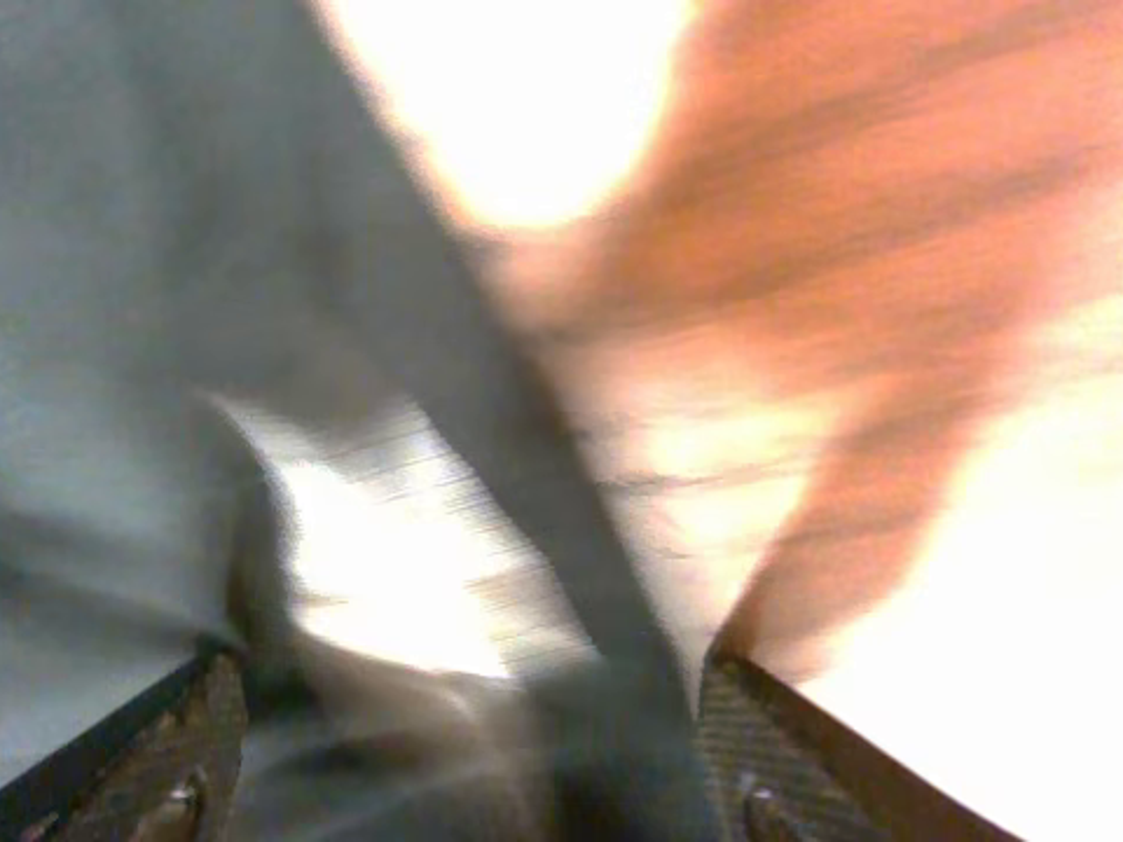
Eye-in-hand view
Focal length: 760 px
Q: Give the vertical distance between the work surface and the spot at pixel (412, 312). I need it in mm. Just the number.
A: 0
